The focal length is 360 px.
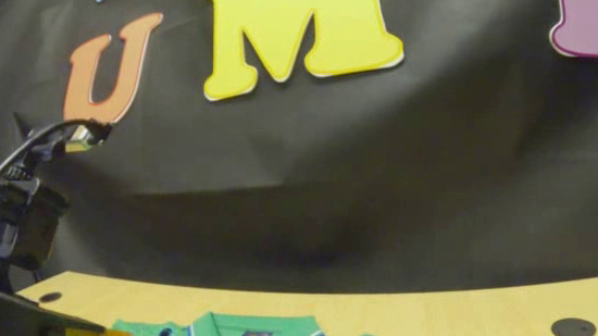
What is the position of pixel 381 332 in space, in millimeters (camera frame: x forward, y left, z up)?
(348, -88, -212)

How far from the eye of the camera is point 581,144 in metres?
0.364

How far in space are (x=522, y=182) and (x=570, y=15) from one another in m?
0.296

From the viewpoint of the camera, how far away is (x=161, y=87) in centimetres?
61.4

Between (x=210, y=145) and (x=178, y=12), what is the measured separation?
13.48 inches

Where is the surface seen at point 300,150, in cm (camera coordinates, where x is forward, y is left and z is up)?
(51.1, -0.2, 2.9)

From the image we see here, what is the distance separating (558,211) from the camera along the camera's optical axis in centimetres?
38.6

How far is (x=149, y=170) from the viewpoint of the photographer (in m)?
0.611

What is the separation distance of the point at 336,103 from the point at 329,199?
0.516ft

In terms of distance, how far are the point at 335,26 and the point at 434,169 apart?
0.921 feet

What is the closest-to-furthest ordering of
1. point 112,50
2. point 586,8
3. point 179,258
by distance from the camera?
point 586,8, point 179,258, point 112,50

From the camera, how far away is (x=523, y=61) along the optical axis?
0.381 m

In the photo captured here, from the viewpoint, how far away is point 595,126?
35.2cm

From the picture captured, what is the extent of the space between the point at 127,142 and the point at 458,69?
0.594 metres

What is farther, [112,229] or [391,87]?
[112,229]

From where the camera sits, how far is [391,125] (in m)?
0.460

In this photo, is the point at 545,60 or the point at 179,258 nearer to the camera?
the point at 545,60

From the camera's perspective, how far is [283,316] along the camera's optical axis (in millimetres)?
424

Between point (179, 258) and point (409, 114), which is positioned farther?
point (179, 258)

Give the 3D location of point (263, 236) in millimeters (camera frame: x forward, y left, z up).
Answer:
(549, 59, -122)

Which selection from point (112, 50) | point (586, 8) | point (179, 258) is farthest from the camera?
point (112, 50)

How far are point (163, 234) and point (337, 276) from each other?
0.337 m

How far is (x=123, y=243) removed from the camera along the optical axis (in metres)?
0.659
